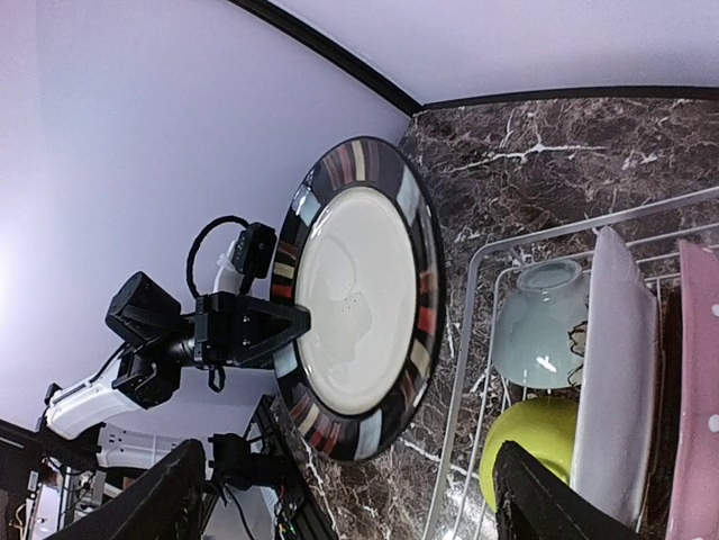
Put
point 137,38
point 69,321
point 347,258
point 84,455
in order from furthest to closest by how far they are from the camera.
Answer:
1. point 69,321
2. point 137,38
3. point 84,455
4. point 347,258

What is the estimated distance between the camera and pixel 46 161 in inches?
20.52

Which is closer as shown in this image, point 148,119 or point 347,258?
point 347,258

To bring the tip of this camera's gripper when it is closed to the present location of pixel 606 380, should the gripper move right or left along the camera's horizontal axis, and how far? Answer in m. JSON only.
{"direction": "right", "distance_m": 0.097}

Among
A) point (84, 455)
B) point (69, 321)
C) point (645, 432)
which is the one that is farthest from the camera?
point (69, 321)

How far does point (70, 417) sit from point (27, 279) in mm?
315

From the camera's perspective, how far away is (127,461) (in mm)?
496

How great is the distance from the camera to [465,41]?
1.592 feet

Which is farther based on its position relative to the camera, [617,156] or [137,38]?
[137,38]

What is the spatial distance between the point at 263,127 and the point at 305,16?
0.764 ft

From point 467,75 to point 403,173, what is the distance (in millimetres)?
485

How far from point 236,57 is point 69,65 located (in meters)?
0.319

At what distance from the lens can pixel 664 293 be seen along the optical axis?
0.266 metres

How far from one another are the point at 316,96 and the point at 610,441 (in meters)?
0.743

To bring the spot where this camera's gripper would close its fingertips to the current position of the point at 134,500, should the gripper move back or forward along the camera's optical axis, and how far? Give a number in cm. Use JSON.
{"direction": "back", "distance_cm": 3.2}

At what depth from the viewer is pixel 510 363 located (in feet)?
0.873

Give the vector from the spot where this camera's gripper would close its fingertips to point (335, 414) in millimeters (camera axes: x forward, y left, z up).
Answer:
(170, 10, -51)

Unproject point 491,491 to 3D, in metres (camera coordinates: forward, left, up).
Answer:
(0.239, -0.105, -0.162)

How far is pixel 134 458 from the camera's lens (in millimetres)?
500

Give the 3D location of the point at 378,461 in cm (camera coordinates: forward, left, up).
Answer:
(47.9, -4.0, -25.9)

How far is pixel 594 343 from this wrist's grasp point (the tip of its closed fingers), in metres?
0.101

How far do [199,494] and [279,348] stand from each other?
0.250m

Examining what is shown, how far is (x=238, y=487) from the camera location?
57.7cm

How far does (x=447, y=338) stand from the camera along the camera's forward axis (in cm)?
47.2

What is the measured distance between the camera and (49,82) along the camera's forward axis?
19.04 inches

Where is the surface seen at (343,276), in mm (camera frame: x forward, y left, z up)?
(303, 4, -4)
